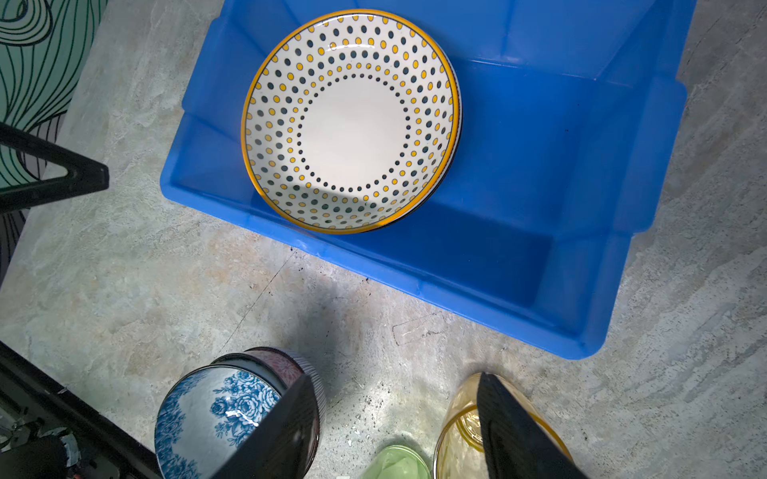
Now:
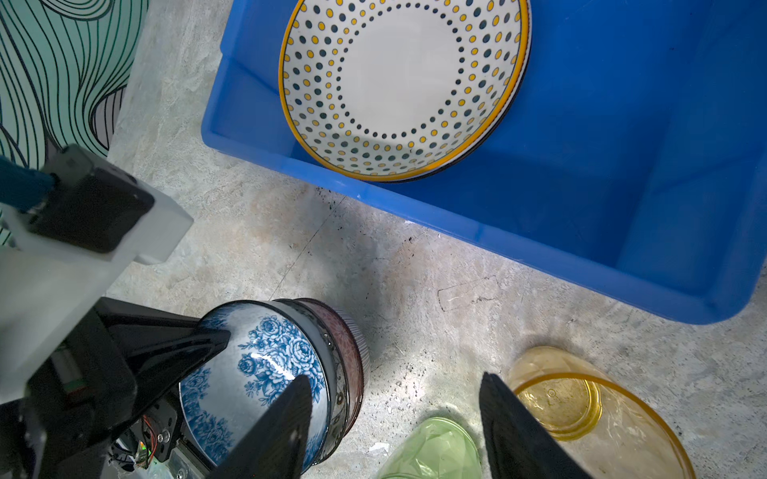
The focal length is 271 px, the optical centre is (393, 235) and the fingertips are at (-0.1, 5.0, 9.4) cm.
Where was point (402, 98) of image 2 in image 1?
[358, 155]
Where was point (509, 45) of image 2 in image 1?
[445, 122]
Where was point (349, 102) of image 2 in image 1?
[309, 156]
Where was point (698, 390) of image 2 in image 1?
[597, 401]
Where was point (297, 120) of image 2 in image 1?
[259, 174]
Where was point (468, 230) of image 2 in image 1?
[411, 285]
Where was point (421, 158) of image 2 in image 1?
[374, 212]
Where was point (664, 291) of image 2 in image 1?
[552, 335]
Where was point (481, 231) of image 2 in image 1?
[421, 287]
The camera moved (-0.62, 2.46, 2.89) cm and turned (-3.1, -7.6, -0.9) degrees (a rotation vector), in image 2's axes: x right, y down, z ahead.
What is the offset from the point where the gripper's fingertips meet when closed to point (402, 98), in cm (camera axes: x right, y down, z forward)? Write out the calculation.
Same point in image 1: (358, 155)
Lens distortion: small
Without the rotation = (358, 155) rotated by (3.1, 7.6, 0.9) degrees = (395, 139)
Shift in y = 139 - 98 = 41 px
Pixels from centre = 139 - 235 = -96 px
Depth = (focal length * move down - pixels from centre * move ahead) / shift = (271 * 2.46 - (-96) * 2.89) / 41 = (666.66 - (-277.44)) / 41 = 944.1 / 41 = 23.0 cm
Right of the camera: about 0.7 cm
Down from the camera: about -10.9 cm
From the fingertips = (right, down, depth) - fingertips = (0.7, -10.9, 23.0) - (-0.1, 5.0, 9.4) = (0.8, -15.9, 13.6) cm
If I closed now, would that point be between the fingertips? no
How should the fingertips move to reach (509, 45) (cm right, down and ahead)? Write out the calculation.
Same point in image 1: (445, 122)
Lens distortion: small
Without the rotation = (445, 122) rotated by (3.1, 7.6, 0.9) degrees = (487, 101)
Shift in y = 101 - 45 = 56 px
Pixels from centre = 101 - 235 = -134 px
Depth = (focal length * move down - pixels from centre * move ahead) / shift = (271 * 2.46 - (-134) * 2.89) / 56 = (666.66 - (-387.26)) / 56 = 1053.92 / 56 = 18.8 cm
Right of the camera: about 8.0 cm
Down from the camera: about -12.4 cm
From the fingertips = (right, down, depth) - fingertips = (8.0, -12.4, 18.8) - (-0.1, 5.0, 9.4) = (8.1, -17.4, 9.4) cm
If I closed now, would that point be between the fingertips? no
